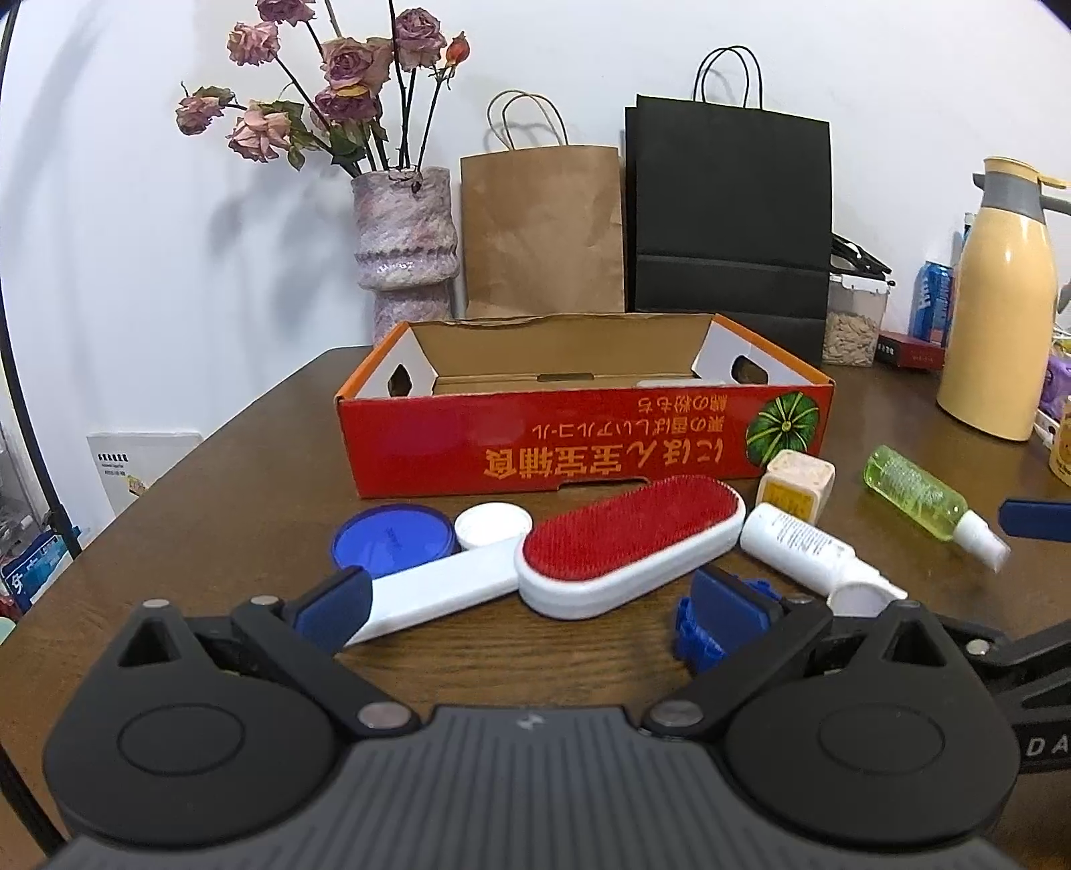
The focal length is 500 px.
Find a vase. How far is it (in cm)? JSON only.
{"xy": [405, 241], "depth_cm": 53.8}
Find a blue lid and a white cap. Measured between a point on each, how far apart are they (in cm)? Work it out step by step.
Blue lid: pixel (392, 539), depth ≈ 25.2 cm
White cap: pixel (492, 524), depth ≈ 26.3 cm
Offset in the image plane ≈ 5.3 cm
Depth offset = 26.3 - 25.2 = 1.1 cm
Straight-line distance = √(offset in the image plane² + depth offset²) = √(5.3² + 1.1²) = 5.4 cm
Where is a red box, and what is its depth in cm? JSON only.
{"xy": [583, 429], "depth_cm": 30.0}
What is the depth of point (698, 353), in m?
0.517
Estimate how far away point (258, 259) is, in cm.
67.5
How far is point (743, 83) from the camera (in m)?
0.517
